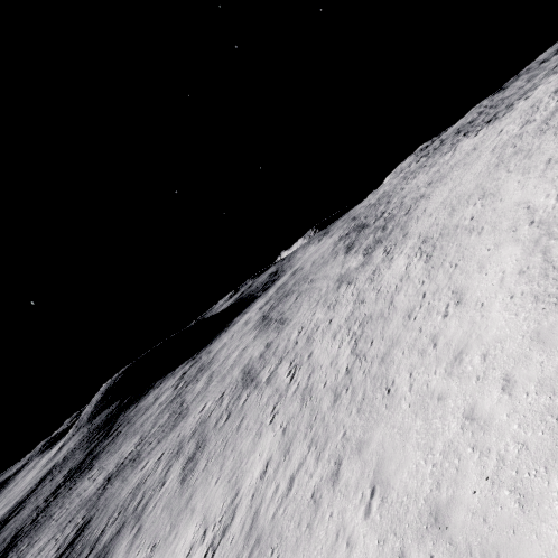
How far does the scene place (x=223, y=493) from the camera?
58.4 ft

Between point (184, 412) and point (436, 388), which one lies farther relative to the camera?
point (184, 412)

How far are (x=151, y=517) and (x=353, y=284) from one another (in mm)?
21404

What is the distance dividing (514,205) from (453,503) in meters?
11.5

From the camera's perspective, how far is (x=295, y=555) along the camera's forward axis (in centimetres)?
1023

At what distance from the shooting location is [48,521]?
135 ft

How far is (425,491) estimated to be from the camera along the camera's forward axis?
25.8ft

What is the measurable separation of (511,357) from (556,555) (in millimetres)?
4091

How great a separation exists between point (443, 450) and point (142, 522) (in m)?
24.0

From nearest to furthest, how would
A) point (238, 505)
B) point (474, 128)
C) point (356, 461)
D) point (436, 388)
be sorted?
point (436, 388)
point (356, 461)
point (238, 505)
point (474, 128)

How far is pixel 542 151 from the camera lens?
52.4 ft

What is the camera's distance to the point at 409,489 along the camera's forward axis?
8.28 meters

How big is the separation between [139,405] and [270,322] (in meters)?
38.5

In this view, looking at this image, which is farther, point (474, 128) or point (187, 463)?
point (474, 128)

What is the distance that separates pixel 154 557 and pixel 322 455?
13.6 meters

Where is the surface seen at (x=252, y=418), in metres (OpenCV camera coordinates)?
(-1.72, 8.86, 22.37)

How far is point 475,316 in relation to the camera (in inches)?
428

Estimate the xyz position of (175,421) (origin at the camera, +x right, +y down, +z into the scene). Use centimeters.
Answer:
(-1133, 1559, 3788)

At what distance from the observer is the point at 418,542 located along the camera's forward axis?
23.3ft

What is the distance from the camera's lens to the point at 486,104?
231ft

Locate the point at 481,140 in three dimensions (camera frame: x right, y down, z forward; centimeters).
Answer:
(1772, -1213, 3321)

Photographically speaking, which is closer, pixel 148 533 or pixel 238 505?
pixel 238 505

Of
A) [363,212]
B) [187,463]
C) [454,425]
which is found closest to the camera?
[454,425]
